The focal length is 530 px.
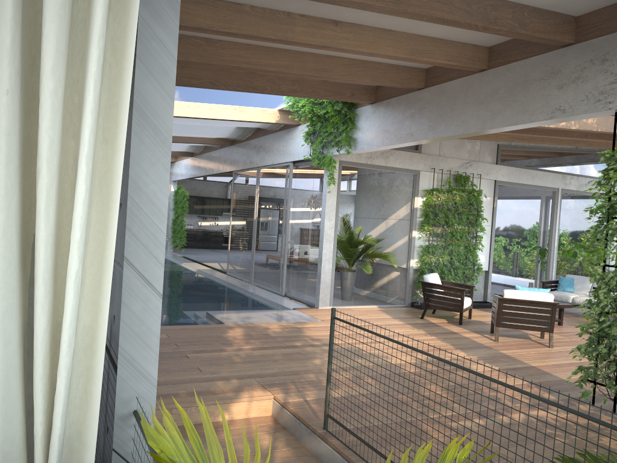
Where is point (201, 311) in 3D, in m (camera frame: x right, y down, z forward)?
(-1.78, 1.34, 8.87)

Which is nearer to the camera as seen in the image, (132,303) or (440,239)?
(132,303)

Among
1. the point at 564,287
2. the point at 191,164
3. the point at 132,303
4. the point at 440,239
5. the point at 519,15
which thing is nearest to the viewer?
the point at 132,303

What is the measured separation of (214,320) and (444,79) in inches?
186

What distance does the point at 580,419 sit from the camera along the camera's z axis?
15.0ft

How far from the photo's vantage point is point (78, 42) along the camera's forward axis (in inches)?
65.2

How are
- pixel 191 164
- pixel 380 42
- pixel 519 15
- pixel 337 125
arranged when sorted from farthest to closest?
pixel 191 164
pixel 337 125
pixel 380 42
pixel 519 15

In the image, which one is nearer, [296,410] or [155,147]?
[155,147]

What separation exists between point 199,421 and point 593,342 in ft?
11.7

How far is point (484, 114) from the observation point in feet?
20.1

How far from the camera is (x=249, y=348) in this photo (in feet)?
20.7

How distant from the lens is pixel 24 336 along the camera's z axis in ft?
5.47

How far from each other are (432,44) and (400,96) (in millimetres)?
1807

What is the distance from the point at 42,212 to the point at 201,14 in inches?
141

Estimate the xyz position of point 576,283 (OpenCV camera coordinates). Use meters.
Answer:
(5.63, 1.08, 11.24)

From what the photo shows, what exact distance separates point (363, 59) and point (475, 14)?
7.46 feet

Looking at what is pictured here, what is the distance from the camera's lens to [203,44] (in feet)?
19.0

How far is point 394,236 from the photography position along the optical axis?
1018 centimetres

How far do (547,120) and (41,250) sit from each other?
5.07 metres

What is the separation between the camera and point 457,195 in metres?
10.6

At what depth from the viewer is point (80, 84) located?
166 centimetres

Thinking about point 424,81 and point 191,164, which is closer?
point 424,81

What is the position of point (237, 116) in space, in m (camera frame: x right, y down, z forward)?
(-1.32, -2.14, 9.96)
